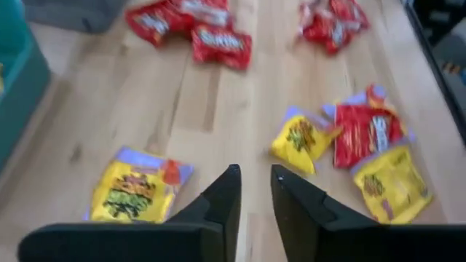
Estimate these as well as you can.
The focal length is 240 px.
Relative to the point where the closed fingertips meet, find the position of the yellow packet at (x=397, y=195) along the camera axes x right, y down, z forward. Give the answer in cm.
=> (15.4, 4.4, 12.7)
